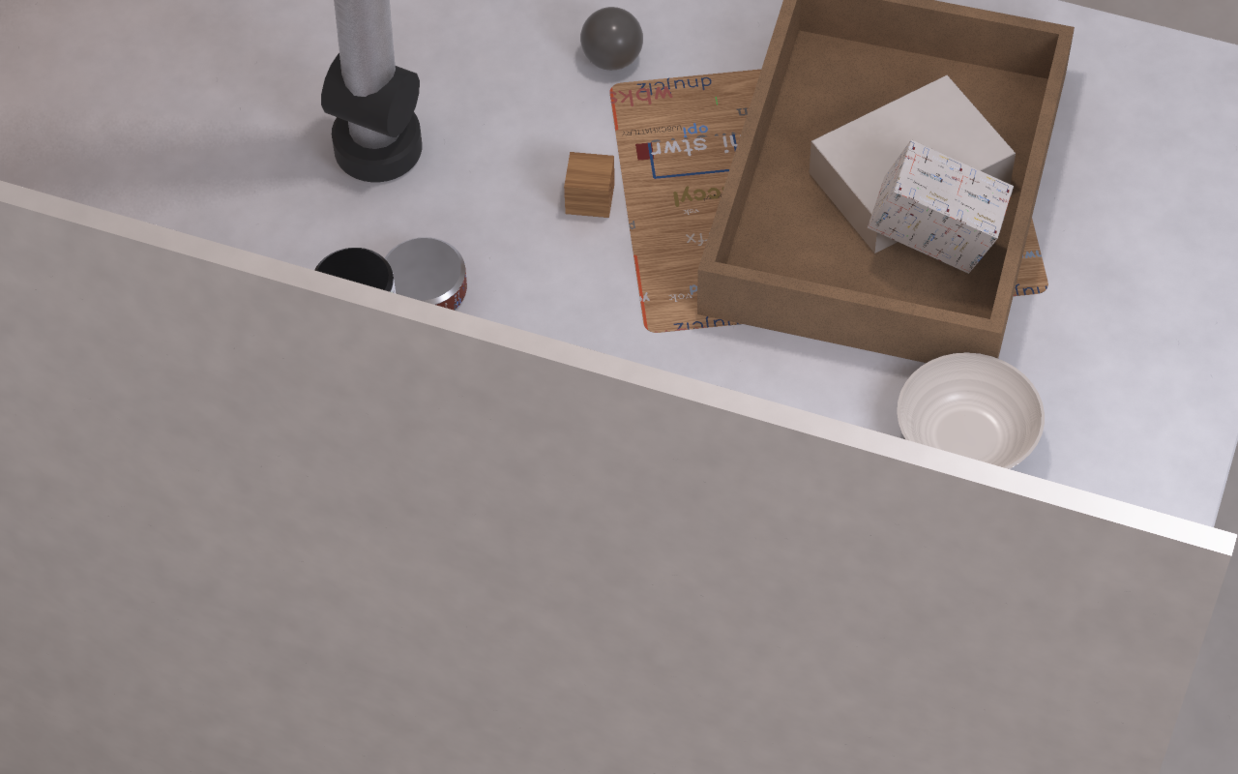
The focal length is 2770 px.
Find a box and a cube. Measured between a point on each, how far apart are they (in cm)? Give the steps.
Box: pixel (940, 206), depth ~ 268.6 cm
Cube: pixel (589, 185), depth ~ 279.5 cm
Gap across the image ~ 34.3 cm
Depth gap = 279.5 - 268.6 = 10.9 cm
Distance = sqrt(gap across the image**2 + depth gap**2) = sqrt(34.3**2 + 10.9**2) = 36.0 cm
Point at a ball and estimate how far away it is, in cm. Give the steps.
Pixel: (611, 38)
Opposite edges: (589, 16), (633, 60)
Span in pixels = sqrt((633 - 589)**2 + (60 - 16)**2) = 62 px
Physical span ~ 6.5 cm
Distance from the camera = focal length * physical span / span in pixels = 2770 * 6.5 / 62 = 290.4 cm
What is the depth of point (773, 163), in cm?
286.1
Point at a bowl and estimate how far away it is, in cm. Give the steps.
Pixel: (972, 408)
Opposite edges: (904, 385), (1043, 425)
Span in pixels = sqrt((1043 - 904)**2 + (425 - 385)**2) = 145 px
Physical span ~ 13.8 cm
Distance from the camera = focal length * physical span / span in pixels = 2770 * 13.8 / 145 = 263.6 cm
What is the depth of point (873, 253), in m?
2.794
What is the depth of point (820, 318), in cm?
270.9
